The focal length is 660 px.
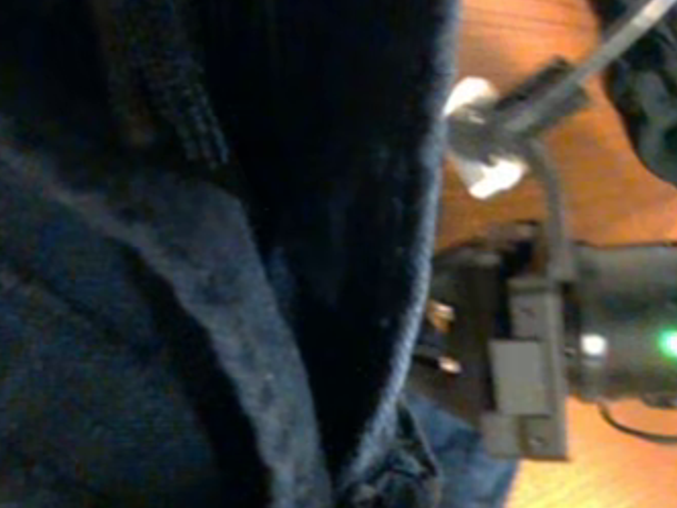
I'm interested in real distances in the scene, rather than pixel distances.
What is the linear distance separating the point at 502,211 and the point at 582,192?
7.8 cm

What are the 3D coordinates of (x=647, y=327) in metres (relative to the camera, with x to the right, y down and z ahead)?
(0.101, 0.024, 0.223)

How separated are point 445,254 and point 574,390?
65 millimetres

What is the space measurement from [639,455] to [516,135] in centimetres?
25.2

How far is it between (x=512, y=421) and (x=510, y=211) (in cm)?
18.6

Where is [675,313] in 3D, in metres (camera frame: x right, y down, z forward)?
(0.110, 0.019, 0.221)

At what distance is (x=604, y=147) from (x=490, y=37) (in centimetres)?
11.2

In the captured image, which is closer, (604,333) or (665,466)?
(604,333)

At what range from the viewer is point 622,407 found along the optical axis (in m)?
0.395

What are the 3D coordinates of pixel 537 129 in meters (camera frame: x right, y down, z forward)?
(0.069, -0.044, 0.232)

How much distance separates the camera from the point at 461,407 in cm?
24.1

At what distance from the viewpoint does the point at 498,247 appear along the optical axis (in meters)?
0.245

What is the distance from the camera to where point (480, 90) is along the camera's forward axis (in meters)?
0.233

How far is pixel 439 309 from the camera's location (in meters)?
0.247

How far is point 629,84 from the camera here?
456mm

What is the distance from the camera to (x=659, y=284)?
225 mm

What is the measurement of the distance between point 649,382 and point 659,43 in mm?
317

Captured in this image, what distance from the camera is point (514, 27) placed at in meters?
0.438

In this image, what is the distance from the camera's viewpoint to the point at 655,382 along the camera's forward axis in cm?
22.8
